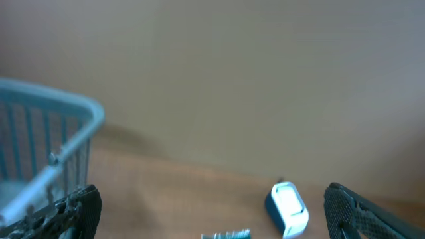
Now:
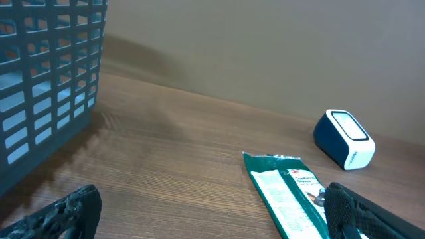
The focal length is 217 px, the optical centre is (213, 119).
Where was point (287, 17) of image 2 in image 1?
[242, 108]
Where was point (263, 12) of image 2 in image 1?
[222, 105]
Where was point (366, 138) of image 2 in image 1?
[302, 210]
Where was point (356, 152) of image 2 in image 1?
[291, 226]
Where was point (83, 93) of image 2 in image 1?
hidden
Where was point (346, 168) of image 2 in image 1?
[284, 237]
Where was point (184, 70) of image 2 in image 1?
[159, 145]
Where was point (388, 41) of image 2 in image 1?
[325, 124]
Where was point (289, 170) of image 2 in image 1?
out of view
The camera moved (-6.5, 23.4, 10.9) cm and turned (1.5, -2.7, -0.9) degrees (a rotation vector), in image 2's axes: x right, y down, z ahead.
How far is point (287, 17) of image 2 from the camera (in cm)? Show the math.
Same point in image 1: (242, 108)
Lens distortion: small
With the camera's turn undone = (242, 108) rotated by (-1.5, 2.7, 0.9) degrees = (253, 114)
Shift in y = 114 - 17 = 97 px
Pixels from centre = 114 - 119 = -5 px
Depth = (focal length * move down - pixels from centre * move ahead) / shift = (217 * 23.4 - (-5) * 10.9) / 97 = (5077.8 - (-54.5)) / 97 = 5132.3 / 97 = 52.9 cm
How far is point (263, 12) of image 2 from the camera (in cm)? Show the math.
Same point in image 1: (222, 105)
Lens distortion: small
With the camera's turn undone = (222, 105) rotated by (-1.5, 2.7, 0.9) degrees = (232, 111)
Shift in y = 111 - 12 = 99 px
Pixels from centre = 111 - 119 = -8 px
Depth = (focal length * move down - pixels from centre * move ahead) / shift = (217 * 23.4 - (-8) * 10.9) / 99 = (5077.8 - (-87.2)) / 99 = 5165 / 99 = 52.2 cm
